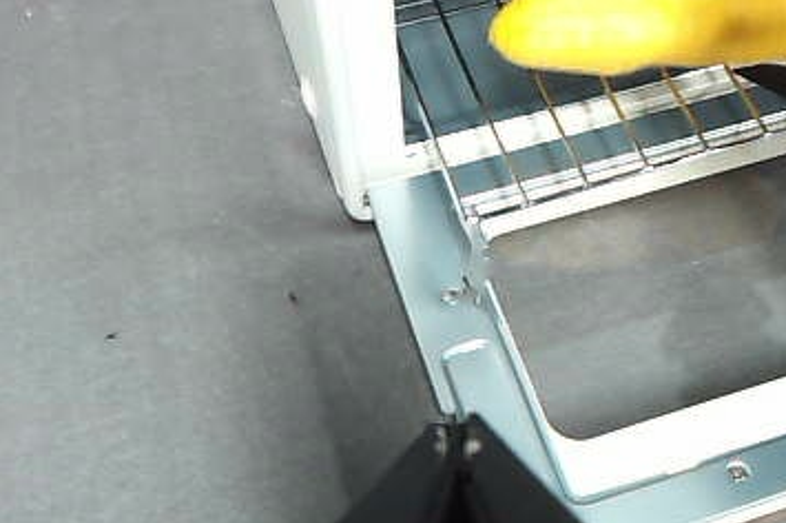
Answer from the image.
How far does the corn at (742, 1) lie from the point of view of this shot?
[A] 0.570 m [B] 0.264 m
B
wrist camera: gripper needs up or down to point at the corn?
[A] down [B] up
B
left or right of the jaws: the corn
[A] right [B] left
A
